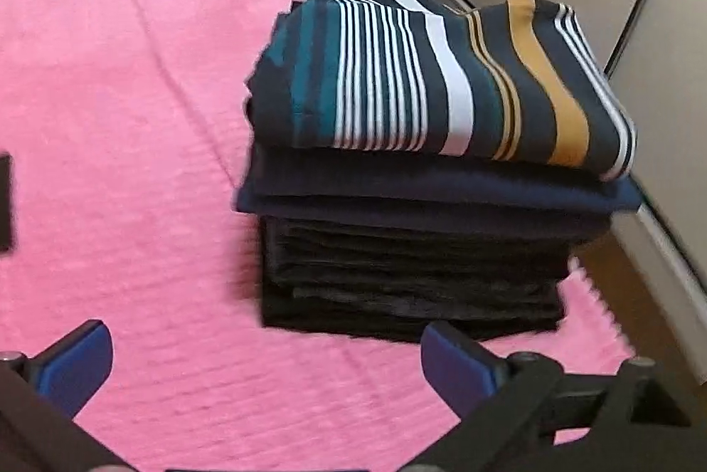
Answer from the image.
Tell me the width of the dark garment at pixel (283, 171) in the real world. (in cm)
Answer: 3.6 centimetres
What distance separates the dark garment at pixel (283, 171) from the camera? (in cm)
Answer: 42.3 centimetres
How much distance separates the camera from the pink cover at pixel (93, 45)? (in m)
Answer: 0.838 metres
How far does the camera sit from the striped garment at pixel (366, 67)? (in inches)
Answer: 16.2 inches
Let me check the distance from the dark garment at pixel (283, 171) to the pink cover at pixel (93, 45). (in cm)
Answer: 57.6 centimetres
